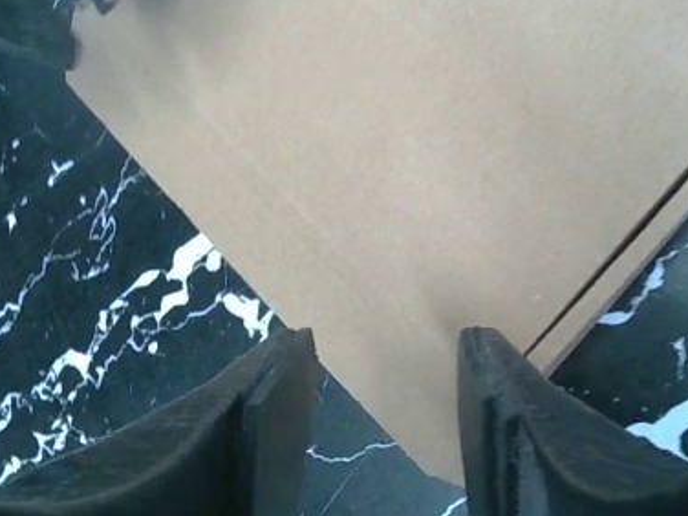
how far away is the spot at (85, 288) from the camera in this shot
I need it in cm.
30.6 centimetres.
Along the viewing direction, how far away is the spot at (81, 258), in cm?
30.8 centimetres.
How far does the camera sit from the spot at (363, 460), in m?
0.239 metres.
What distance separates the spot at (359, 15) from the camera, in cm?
21.4 centimetres.
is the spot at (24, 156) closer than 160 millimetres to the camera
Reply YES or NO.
NO.
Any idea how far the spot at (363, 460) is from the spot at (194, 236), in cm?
10.6 centimetres.
